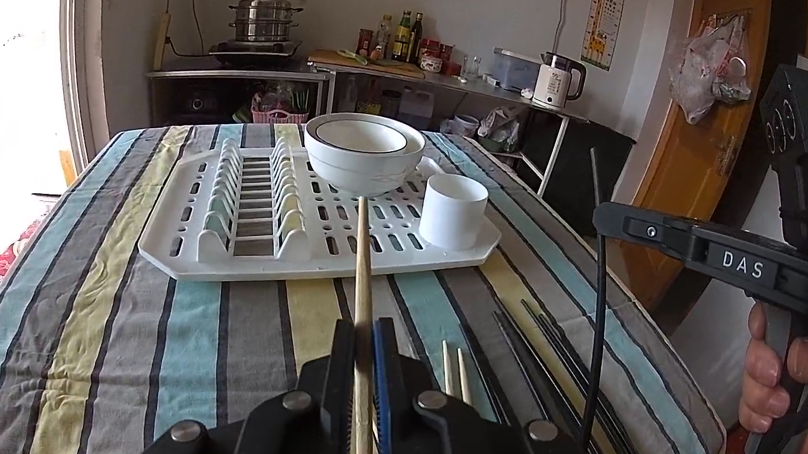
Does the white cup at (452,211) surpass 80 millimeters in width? no
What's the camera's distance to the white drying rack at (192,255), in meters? approximately 0.315 meters
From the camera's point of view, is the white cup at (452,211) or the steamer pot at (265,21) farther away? the steamer pot
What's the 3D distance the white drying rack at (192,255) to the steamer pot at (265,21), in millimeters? approximately 1270 millimeters
